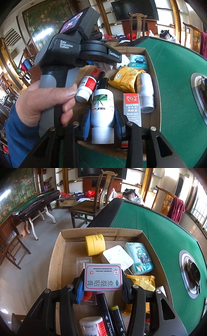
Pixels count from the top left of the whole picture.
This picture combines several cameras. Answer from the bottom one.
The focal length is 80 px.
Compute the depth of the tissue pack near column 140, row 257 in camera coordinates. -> 15.2 cm.
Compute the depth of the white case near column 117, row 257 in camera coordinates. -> 14.2 cm.
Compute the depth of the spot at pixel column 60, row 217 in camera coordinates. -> 165.9 cm.
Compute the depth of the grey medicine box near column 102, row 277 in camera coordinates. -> 8.8 cm.
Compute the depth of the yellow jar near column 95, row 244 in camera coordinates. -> 13.9 cm.
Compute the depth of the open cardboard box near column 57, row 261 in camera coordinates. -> 12.8 cm.
